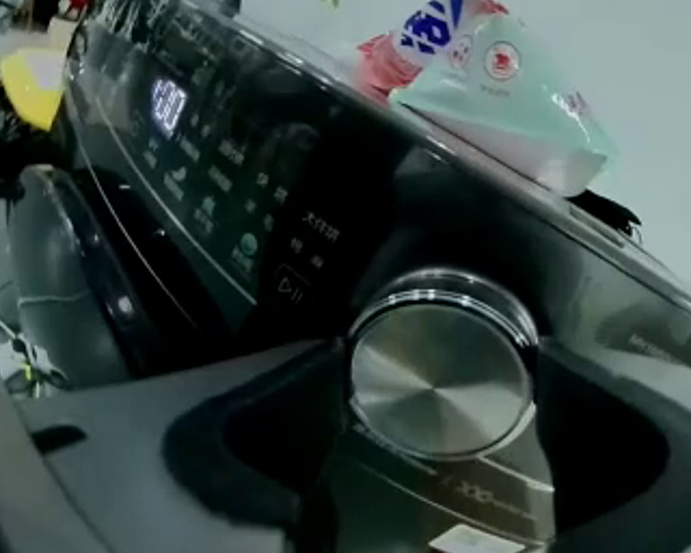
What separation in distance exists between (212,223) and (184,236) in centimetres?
2.3

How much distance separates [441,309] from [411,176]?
1.76 inches

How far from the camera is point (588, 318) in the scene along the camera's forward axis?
0.09 m

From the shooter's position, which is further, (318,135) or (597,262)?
(318,135)

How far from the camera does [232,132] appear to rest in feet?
0.43

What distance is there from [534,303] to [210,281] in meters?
0.14

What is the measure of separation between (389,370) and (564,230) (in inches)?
2.80

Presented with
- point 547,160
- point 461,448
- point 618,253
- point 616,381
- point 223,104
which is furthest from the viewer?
point 547,160

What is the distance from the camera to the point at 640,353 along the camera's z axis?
8.7 cm

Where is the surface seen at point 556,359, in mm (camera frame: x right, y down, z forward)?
(51, 24, 74)

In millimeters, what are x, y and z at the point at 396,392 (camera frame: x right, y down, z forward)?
(15, 37, 106)

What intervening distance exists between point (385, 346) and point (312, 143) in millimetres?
75

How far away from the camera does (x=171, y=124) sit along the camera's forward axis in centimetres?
15.2

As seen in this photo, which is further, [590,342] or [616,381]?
[590,342]

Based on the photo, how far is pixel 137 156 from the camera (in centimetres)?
17.2

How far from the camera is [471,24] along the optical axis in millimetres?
156

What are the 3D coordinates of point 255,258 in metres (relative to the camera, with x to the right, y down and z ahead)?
(-0.037, -0.007, 0.139)

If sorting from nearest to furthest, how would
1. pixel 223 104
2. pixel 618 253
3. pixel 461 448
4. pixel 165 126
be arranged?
pixel 618 253 < pixel 461 448 < pixel 223 104 < pixel 165 126

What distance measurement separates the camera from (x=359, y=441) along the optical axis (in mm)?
146

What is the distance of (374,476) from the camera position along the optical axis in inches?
5.91

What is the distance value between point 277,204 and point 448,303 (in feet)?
0.25

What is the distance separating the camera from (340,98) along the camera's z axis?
10.7 cm

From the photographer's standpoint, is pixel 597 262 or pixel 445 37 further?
pixel 445 37
